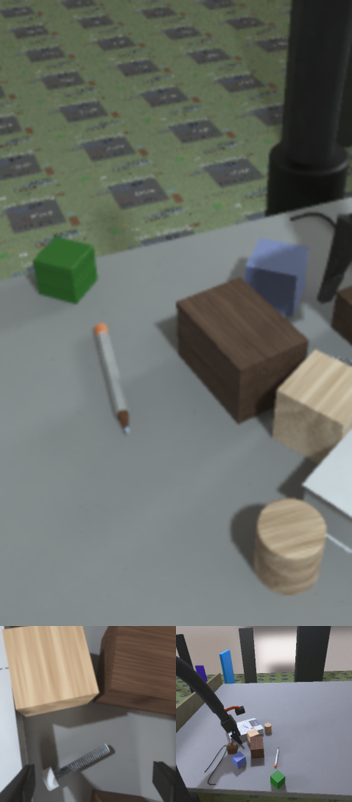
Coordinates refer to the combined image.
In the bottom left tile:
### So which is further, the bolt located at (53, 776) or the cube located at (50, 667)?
bolt

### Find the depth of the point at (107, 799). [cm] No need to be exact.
15

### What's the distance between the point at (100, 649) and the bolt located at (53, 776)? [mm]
110

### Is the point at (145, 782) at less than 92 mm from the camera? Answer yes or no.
No.

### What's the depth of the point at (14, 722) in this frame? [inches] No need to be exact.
5

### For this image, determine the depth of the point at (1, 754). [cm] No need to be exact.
13

